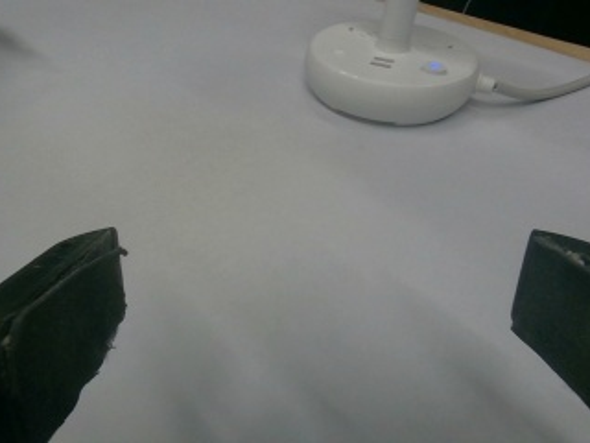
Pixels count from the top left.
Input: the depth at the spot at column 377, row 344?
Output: Looks like 15.4 centimetres.
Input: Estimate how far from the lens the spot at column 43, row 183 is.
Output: Around 20.8 centimetres.
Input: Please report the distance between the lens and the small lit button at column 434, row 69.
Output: 25.3 centimetres.
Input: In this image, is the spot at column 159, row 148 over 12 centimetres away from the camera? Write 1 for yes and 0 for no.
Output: 1
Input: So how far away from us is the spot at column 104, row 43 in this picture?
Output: Roughly 34.0 centimetres.
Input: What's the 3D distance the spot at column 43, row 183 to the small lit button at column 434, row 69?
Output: ~23.8 centimetres
